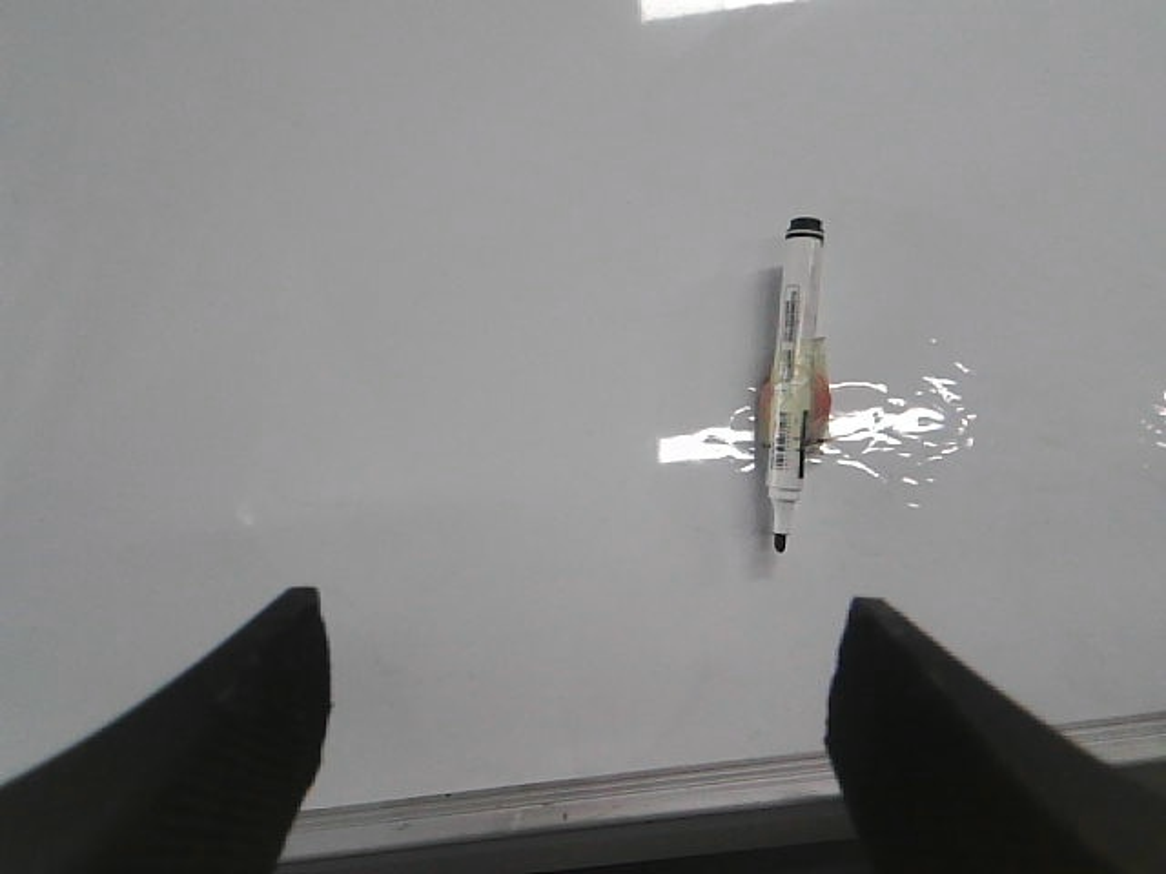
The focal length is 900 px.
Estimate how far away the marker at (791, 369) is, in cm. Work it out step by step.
Real span ≈ 13.7 cm
Edges: (779, 550), (803, 216)
Span in the image = √((803 − 779)² + (550 − 216)²) = 335 px
Depth = focal length × real span / span in the image = 900 × 13.7 / 335 = 36.8 cm
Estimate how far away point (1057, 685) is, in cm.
37.7
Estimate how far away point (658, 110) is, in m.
0.403
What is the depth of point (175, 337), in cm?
39.7
